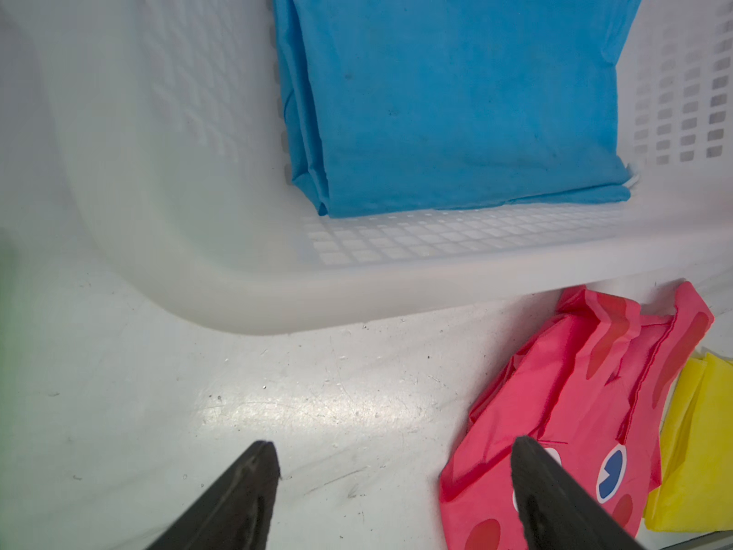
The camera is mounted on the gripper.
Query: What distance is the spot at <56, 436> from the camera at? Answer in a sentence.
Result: The spot at <56, 436> lies at roughly 15.5 centimetres from the camera.
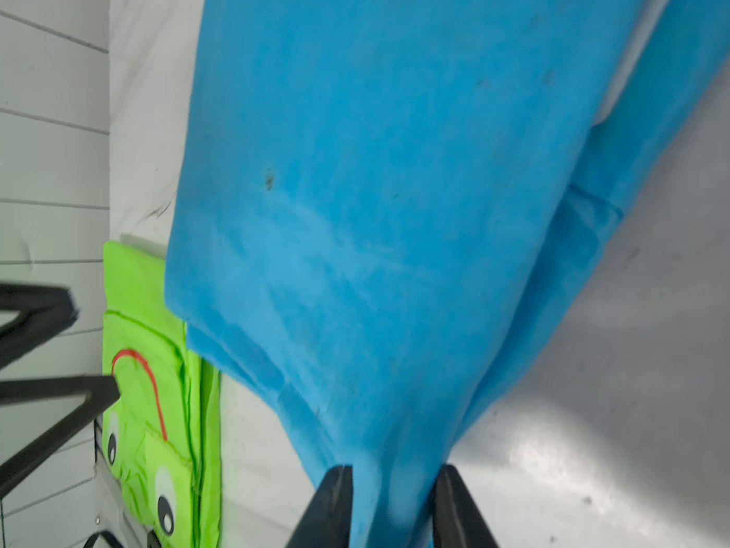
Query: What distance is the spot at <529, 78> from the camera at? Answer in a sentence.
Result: The spot at <529, 78> lies at roughly 8.8 centimetres from the camera.
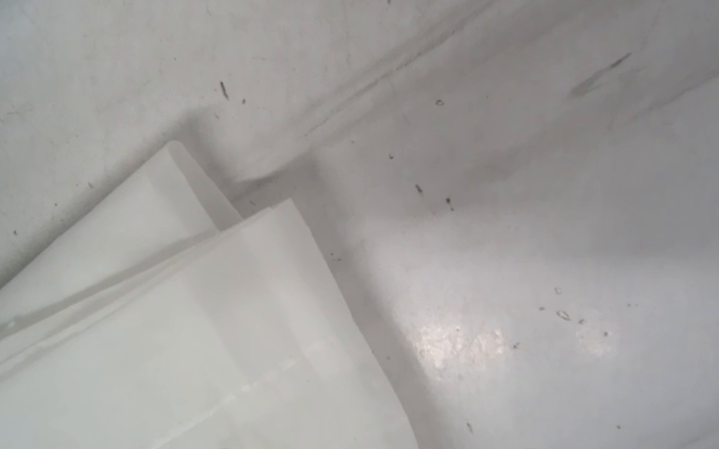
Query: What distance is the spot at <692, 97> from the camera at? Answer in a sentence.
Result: The spot at <692, 97> lies at roughly 11.7 centimetres from the camera.
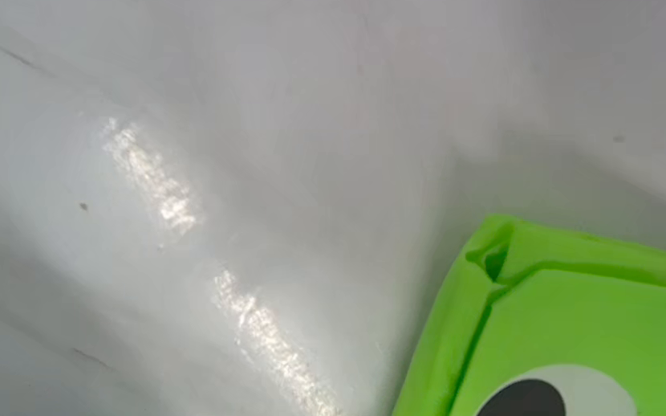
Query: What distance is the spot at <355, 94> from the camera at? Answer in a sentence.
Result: The spot at <355, 94> lies at roughly 13.8 centimetres from the camera.
